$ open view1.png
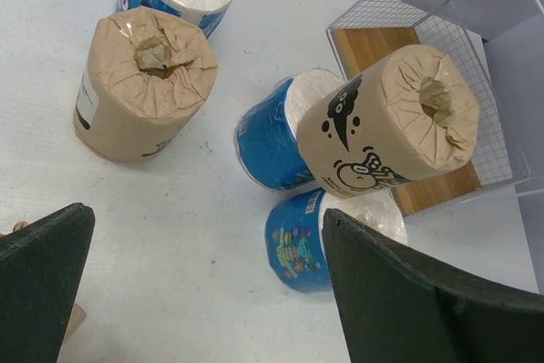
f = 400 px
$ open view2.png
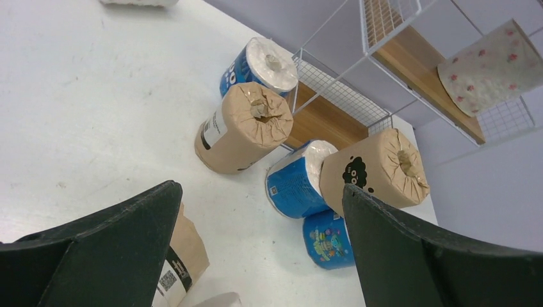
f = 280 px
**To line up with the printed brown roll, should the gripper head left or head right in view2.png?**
right

